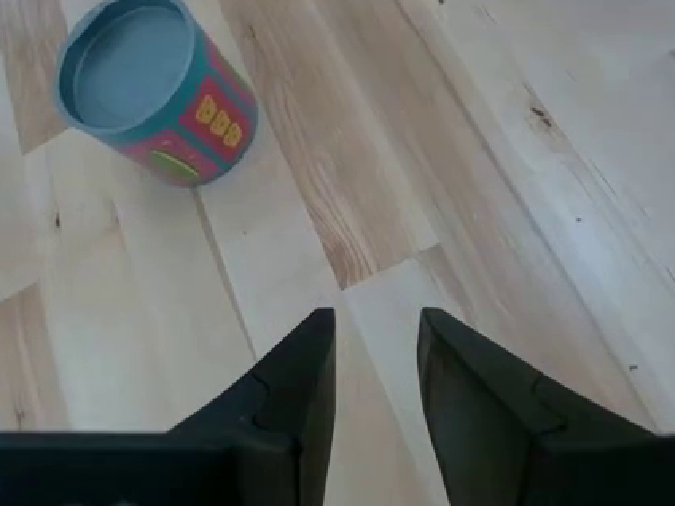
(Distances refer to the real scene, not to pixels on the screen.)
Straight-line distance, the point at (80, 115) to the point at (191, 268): 0.077 meters.
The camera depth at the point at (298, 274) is 0.218 meters.
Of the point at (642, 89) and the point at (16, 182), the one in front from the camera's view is the point at (642, 89).
